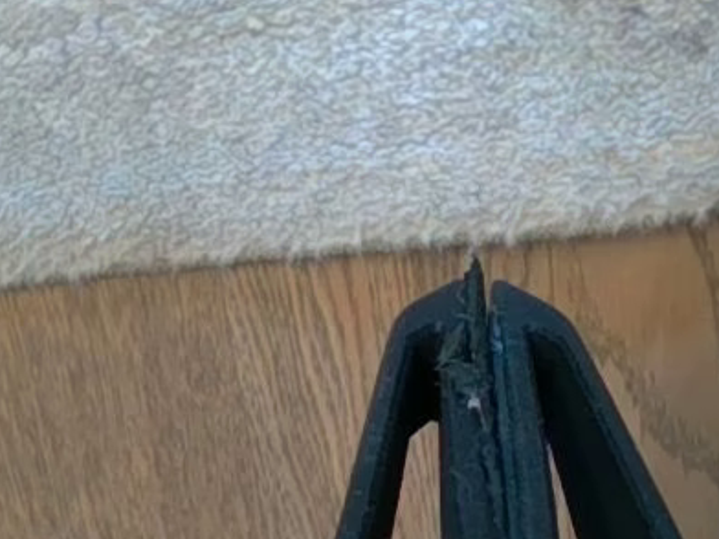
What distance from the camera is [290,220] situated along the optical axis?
0.45 metres

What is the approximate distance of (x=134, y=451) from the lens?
497mm

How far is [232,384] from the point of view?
1.594 feet

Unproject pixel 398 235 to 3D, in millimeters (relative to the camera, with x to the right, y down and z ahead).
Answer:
(15, -11, 444)

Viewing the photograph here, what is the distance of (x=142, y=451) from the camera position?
0.50m

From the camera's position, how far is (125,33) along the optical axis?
0.43m

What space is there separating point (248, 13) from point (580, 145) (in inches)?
4.96

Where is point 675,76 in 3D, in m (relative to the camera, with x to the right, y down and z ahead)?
(0.110, -0.066, 0.418)

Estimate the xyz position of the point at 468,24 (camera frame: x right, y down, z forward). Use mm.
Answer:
(38, -83, 420)

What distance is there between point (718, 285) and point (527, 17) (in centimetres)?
13.3

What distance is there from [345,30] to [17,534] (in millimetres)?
261

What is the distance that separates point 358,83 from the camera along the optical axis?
432mm

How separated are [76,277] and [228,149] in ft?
0.27

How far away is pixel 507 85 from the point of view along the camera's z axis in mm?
423

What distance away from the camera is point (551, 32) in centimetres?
41.8

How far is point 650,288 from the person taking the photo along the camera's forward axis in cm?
46.7
